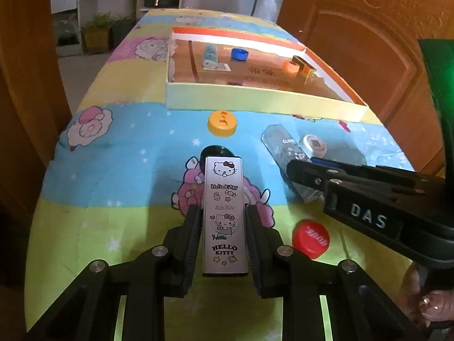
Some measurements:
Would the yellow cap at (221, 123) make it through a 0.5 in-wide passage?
No.
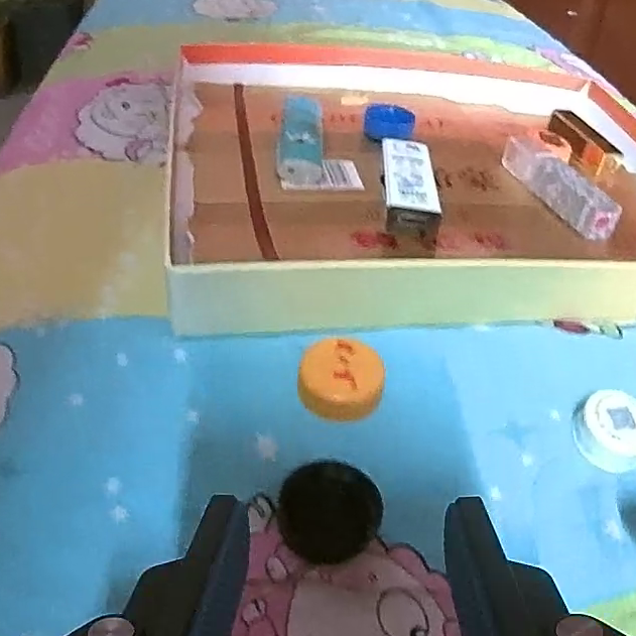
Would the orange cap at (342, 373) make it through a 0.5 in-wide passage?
No.
